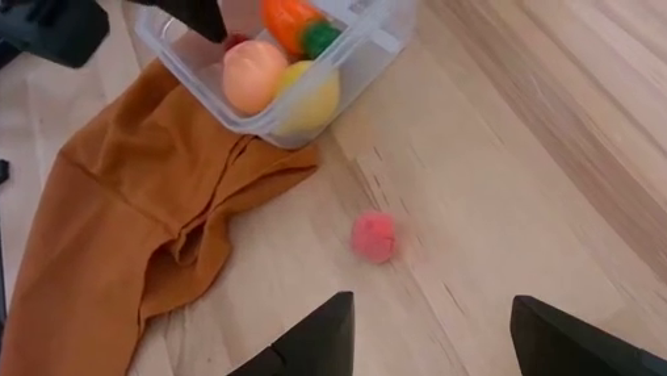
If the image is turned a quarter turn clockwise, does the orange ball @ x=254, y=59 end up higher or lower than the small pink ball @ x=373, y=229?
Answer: Higher.
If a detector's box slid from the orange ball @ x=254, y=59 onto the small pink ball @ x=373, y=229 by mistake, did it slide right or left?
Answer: Right.
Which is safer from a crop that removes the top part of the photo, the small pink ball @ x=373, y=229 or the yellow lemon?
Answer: The small pink ball.
